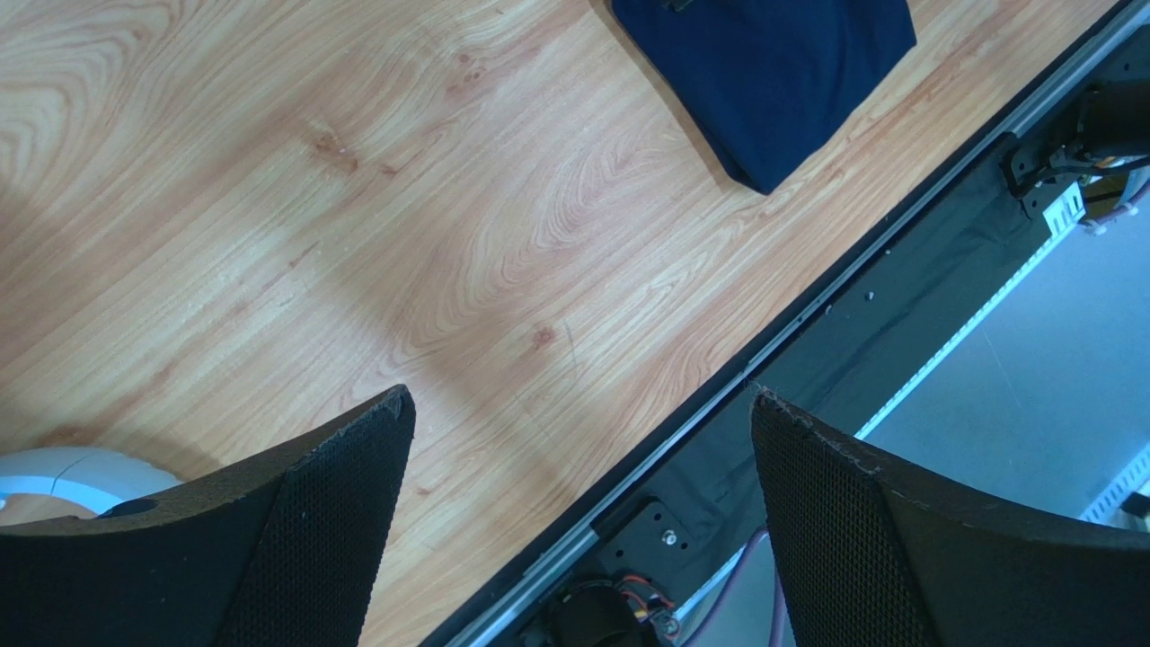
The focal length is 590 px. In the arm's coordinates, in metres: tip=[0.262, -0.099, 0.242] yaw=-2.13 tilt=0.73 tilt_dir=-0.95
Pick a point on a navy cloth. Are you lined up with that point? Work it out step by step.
Navy cloth: pixel (773, 64)
Going straight down, the gripper lands at: (462, 284)
Offset right in the picture ≈ 0.213 m
Offset up in the picture ≈ 0.145 m
Picture right, in the arm's axes = (cos(yaw), sin(yaw)) = (cos(-2.13), sin(-2.13)) = (-0.531, -0.848)
Picture up, in the arm's axes = (-sin(yaw), cos(yaw)) = (0.848, -0.531)
Move = offset right · picture right + offset up · picture up = 0.213 · (-0.531, -0.848) + 0.145 · (0.848, -0.531) = (0.010, -0.258) m
Goal = tip + move = (0.262, -0.099) + (0.010, -0.258) = (0.272, -0.357) m
Distance to move = √(0.010² + (-0.258)²) = 0.258 m
Lined up (within 0.02 m)? 0.258 ≥ 0.02, so no
